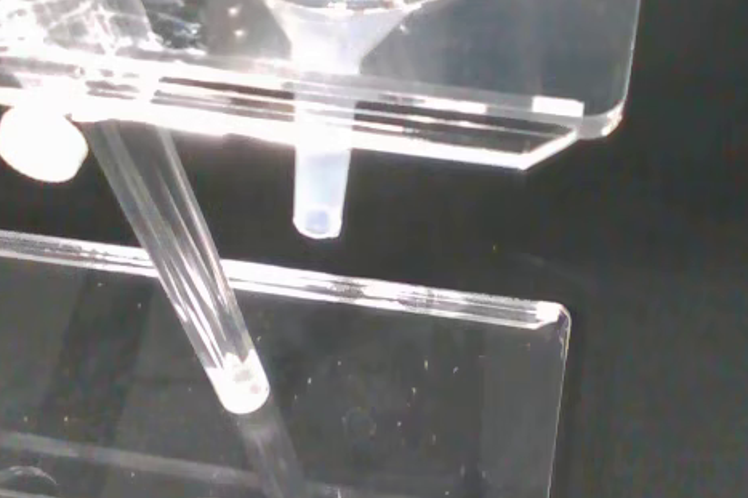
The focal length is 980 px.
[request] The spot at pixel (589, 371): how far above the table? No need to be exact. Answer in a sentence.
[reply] It's 0 centimeters up.
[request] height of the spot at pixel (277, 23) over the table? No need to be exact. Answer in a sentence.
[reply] It's 18 centimeters up.
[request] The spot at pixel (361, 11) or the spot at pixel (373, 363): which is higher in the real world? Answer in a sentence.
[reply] It's the spot at pixel (361, 11).
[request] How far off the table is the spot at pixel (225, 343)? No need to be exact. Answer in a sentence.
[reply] Its height is 4 centimeters.
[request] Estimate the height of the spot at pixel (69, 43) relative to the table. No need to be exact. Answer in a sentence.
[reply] Its height is 18 centimeters.
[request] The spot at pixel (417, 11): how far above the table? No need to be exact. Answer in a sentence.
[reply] Its height is 18 centimeters.
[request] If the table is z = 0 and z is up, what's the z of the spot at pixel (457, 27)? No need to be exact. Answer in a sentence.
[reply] It's 18 centimeters up.
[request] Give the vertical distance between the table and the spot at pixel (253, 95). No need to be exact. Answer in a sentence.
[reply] Its height is 18 centimeters.
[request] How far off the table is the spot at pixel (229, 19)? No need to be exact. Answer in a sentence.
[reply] It's 18 centimeters up.
